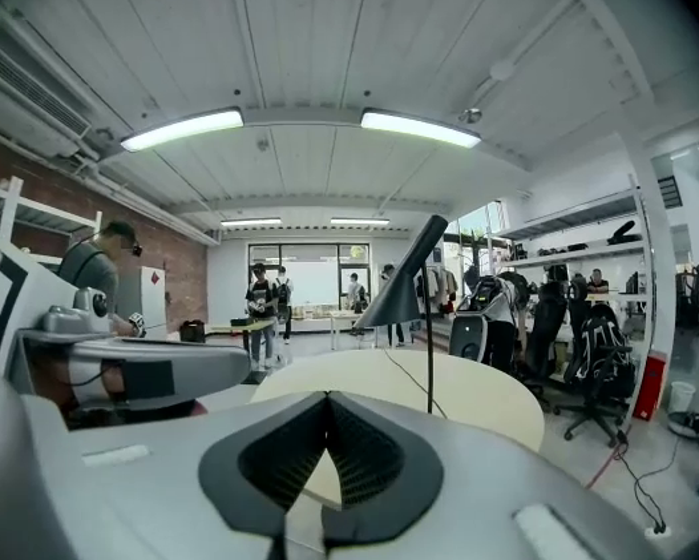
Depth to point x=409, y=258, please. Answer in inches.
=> Point x=409, y=258 sits about 16.9 in away.
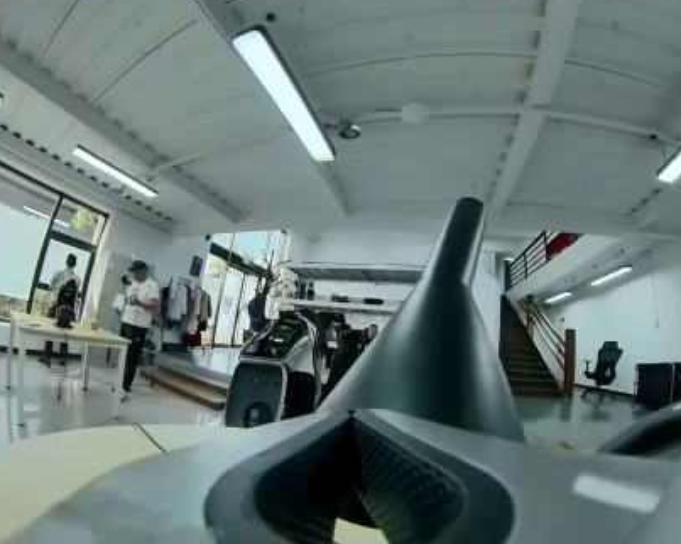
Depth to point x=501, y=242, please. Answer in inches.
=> Point x=501, y=242 sits about 207.1 in away.
